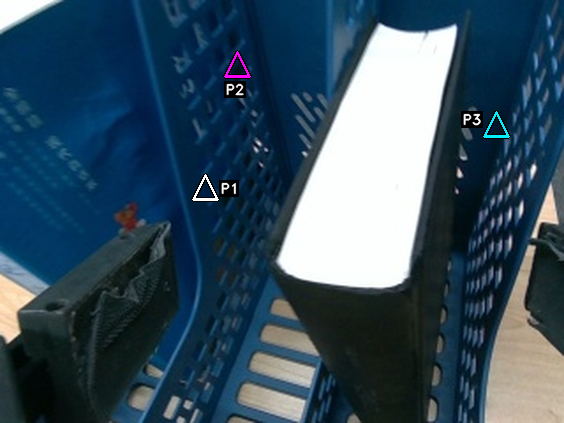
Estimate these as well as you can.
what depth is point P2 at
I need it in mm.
238

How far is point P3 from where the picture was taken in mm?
235

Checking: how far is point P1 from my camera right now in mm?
226

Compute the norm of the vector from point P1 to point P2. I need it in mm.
80

